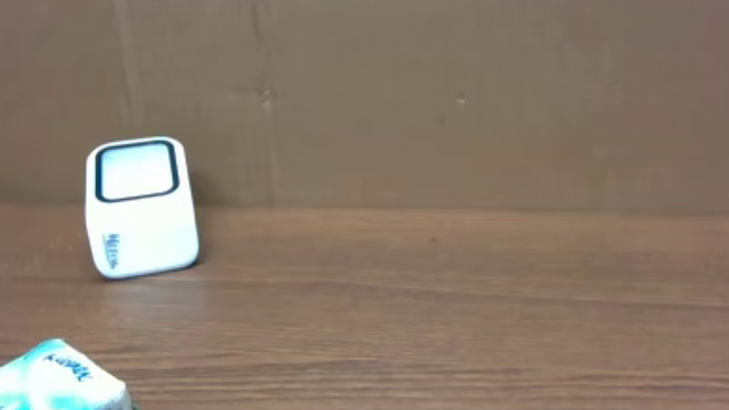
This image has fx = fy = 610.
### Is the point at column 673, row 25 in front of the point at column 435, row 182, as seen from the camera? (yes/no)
Yes.

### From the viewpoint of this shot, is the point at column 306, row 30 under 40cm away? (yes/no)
No.

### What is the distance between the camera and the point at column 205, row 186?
Close to 66.5cm.

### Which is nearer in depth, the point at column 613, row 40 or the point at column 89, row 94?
Should be the point at column 613, row 40.

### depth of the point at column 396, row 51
58.2cm.

